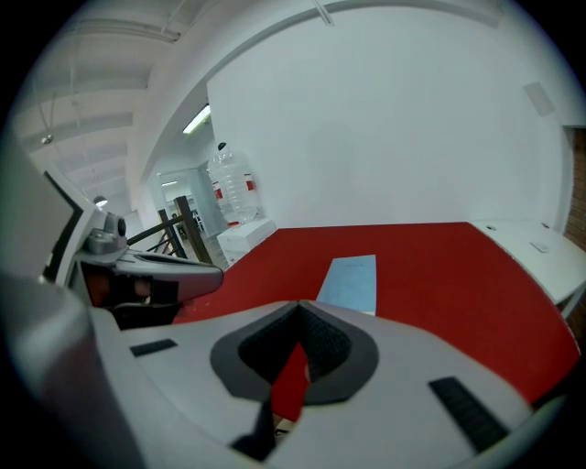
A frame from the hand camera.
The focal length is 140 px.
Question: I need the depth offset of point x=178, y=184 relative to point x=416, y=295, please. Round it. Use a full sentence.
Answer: Along the viewing axis, point x=178, y=184 lies beyond point x=416, y=295 by 139 in.

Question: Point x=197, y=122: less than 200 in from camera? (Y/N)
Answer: Y

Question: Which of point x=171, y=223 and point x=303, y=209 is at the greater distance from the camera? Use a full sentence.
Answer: Of point x=171, y=223 and point x=303, y=209, the camera is farther from point x=171, y=223.

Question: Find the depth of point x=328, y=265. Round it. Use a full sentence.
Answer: In this image, the depth of point x=328, y=265 is roughly 19 in.

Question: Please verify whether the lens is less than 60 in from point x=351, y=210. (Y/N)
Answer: Y

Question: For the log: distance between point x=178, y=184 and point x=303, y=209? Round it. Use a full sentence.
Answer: A string stretched from point x=178, y=184 to point x=303, y=209 would measure 208 in.

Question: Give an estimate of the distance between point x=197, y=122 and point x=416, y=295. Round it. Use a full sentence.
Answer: Measured point to point, point x=197, y=122 and point x=416, y=295 are 175 in apart.

